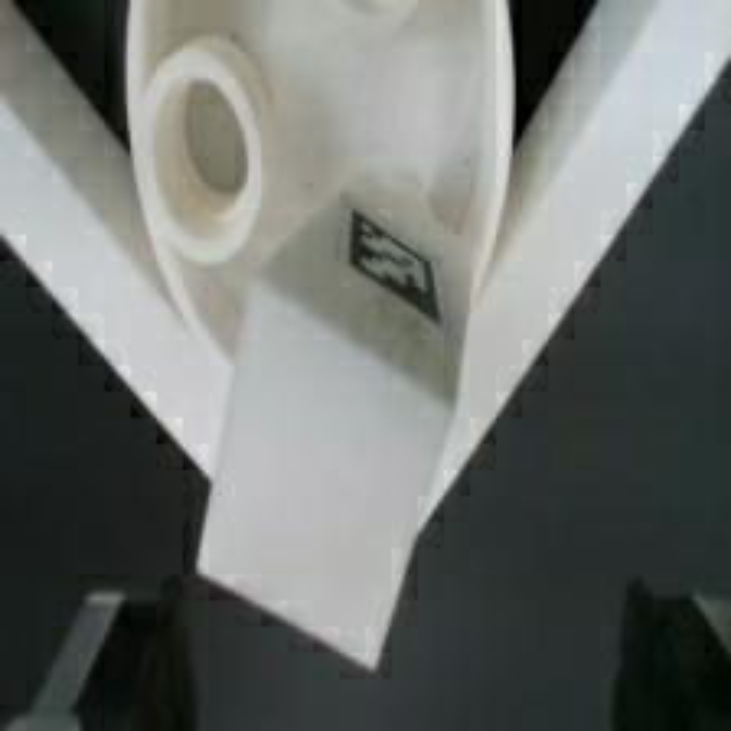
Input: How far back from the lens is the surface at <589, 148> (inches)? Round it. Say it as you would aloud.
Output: Six inches.
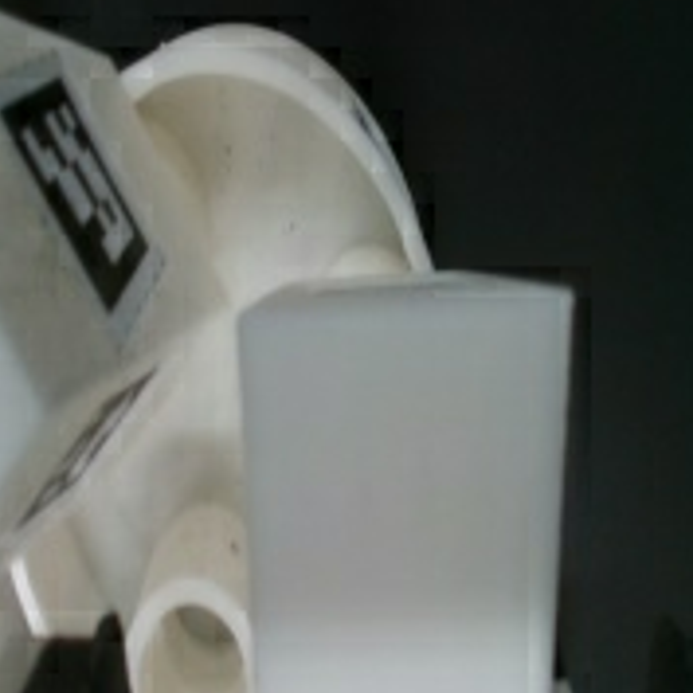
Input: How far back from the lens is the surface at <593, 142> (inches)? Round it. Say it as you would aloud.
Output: Six inches.
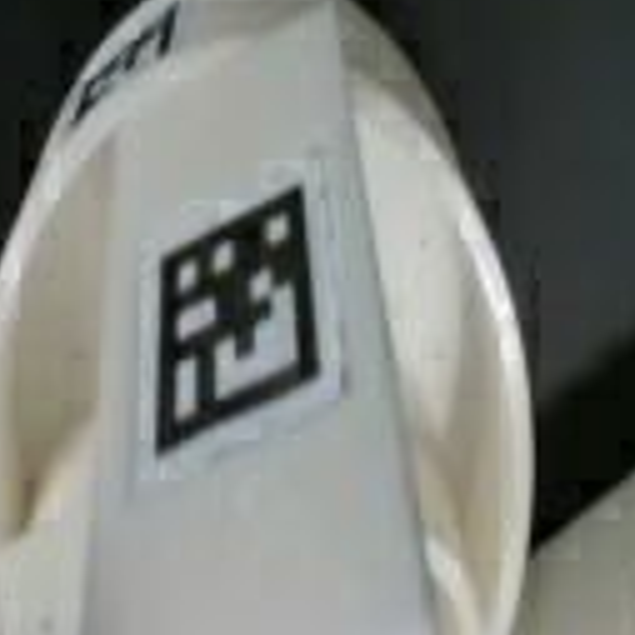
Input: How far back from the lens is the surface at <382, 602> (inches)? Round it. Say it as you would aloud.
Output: Three inches.
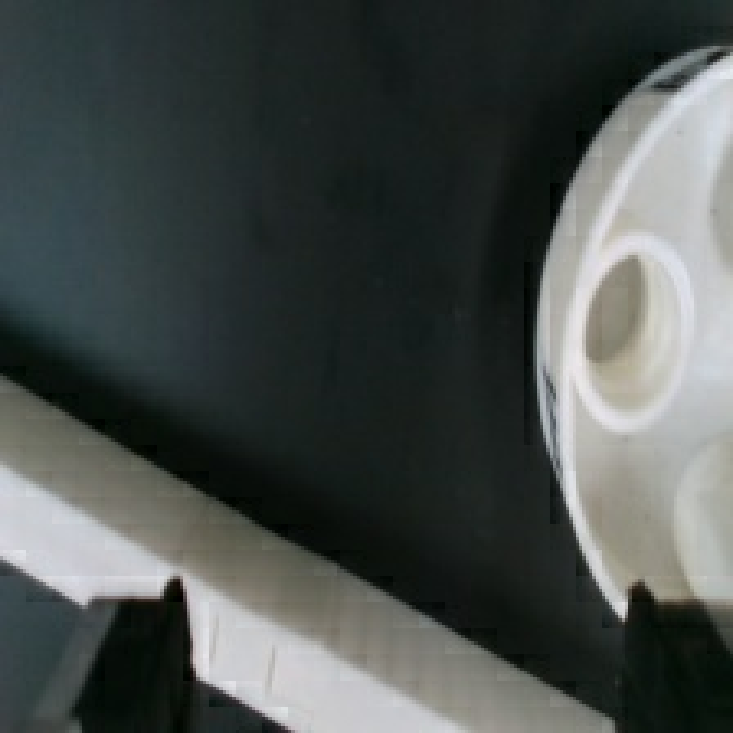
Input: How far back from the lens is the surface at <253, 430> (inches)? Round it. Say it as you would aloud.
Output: Eight inches.
